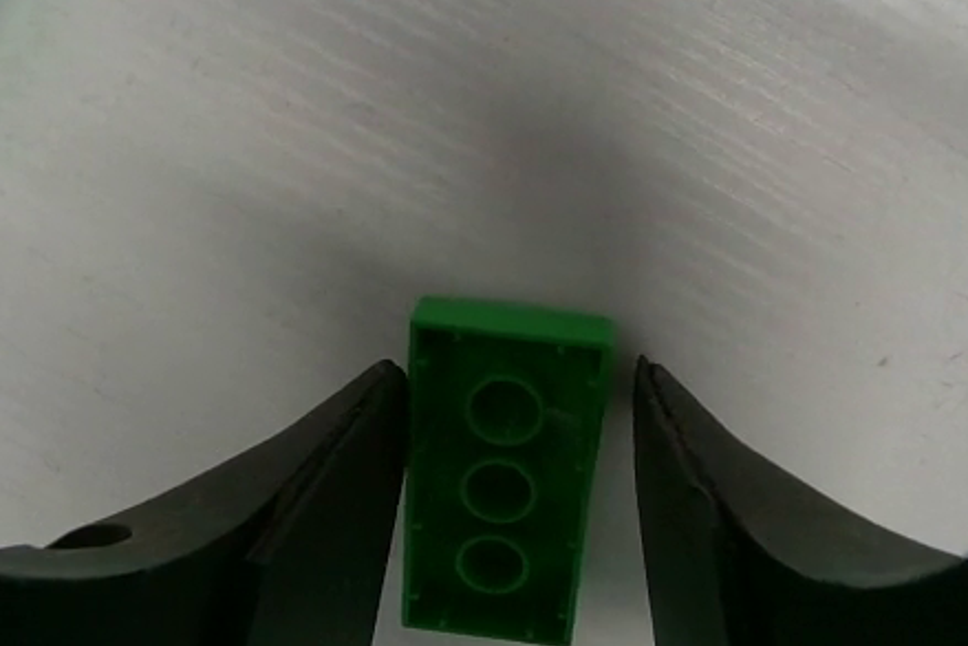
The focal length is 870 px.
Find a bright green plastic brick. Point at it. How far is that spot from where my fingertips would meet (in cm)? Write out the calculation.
Where the fingertips would meet: at (519, 384), depth ≈ 14.9 cm
Bright green plastic brick: at (508, 380), depth ≈ 13.7 cm
Ahead = object depth − fingertip depth = 13.7 − 14.9 = -1.2 cm
Right of the fingertips ≈ -0.1 cm
Down from the fingertips ≈ -0.2 cm
Straight-line distance = √(ahead² + right² + down²) = √((-1.2)² + (-0.1)² + (-0.2)²) = 1.2 cm
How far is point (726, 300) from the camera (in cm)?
14.3
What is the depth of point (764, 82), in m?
0.13
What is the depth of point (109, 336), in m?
0.15
